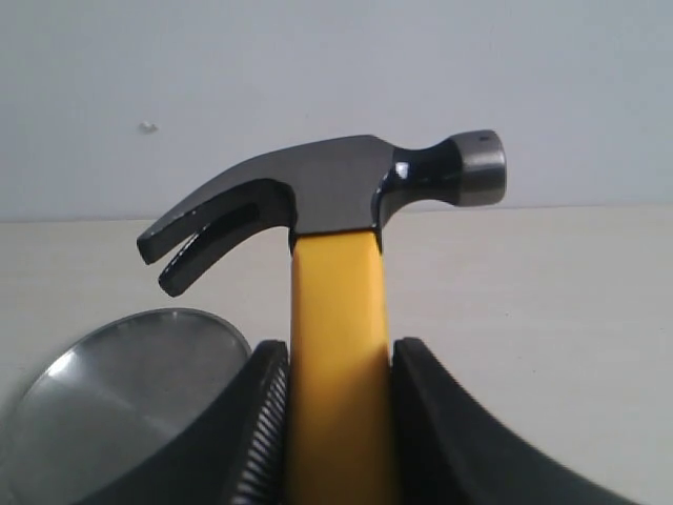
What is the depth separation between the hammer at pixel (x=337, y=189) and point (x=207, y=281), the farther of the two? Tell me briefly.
Around 44.5 centimetres, I think.
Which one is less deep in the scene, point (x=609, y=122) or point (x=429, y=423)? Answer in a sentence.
Point (x=429, y=423) is in front.
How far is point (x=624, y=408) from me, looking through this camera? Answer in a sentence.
It's about 37.7 centimetres away.
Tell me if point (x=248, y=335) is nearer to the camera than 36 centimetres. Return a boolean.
false
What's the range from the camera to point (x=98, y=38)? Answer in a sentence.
It's 53.6 centimetres away.
